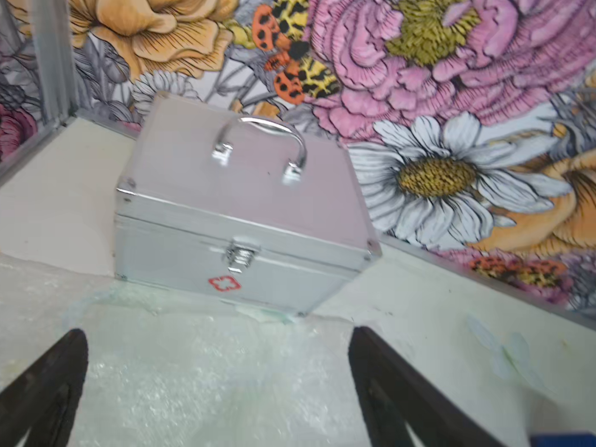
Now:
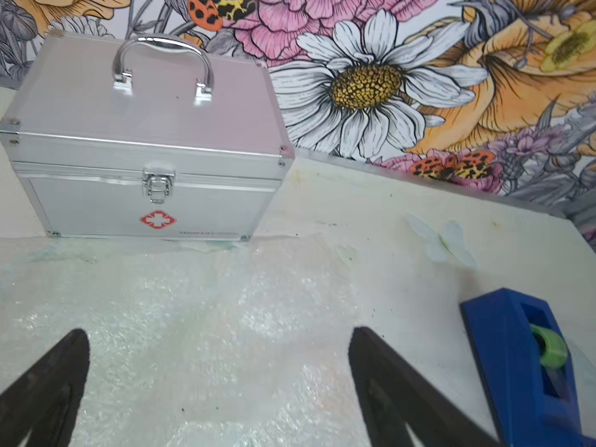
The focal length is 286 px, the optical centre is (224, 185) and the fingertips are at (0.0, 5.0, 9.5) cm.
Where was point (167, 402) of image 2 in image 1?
out of view
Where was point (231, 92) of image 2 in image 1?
[320, 176]
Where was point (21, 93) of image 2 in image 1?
[135, 154]
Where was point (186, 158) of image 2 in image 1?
[275, 238]
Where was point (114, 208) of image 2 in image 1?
[189, 267]
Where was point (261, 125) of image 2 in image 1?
[347, 215]
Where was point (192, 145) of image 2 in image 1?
[284, 227]
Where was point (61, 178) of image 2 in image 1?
[155, 235]
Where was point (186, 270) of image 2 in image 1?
[243, 340]
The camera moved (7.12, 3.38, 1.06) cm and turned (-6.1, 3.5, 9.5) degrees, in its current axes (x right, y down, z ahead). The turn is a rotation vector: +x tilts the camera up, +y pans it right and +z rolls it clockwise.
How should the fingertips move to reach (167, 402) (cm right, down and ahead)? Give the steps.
Match in image 1: out of view, so can't triangulate
Depth by eye ≈ 26.7 cm
Right of the camera ≈ -5.3 cm
Down from the camera ≈ 19.1 cm
Offset = (right, down, depth) - fingertips = (-5.3, 19.1, 26.7) - (0.0, 5.0, 9.5) = (-5.3, 14.1, 17.2) cm
Is that point where the fingertips would close? no
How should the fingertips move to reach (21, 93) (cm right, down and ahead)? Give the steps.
Match in image 1: (135, 154)
Lens distortion: small
Corrected for the turn = (135, 154) rotated by (6.1, -3.5, -9.5) degrees = (107, 139)
Shift in x = 107 - 21 = 86 px
Pixels from centre = 107 - 224 = -117 px
Depth = (focal length × move right - pixels from centre × move ahead) / shift = (286 × 7.12 - (-117) × 1.06) / 86 = (2036.32 - (-124.02)) / 86 = 2160.34 / 86 = 25.1 cm
Right of the camera ≈ -17.8 cm
Down from the camera ≈ -7.6 cm
Offset = (right, down, depth) - fingertips = (-17.8, -7.6, 25.1) - (0.0, 5.0, 9.5) = (-17.8, -12.6, 15.6) cm
Is that point where the fingertips would close? no
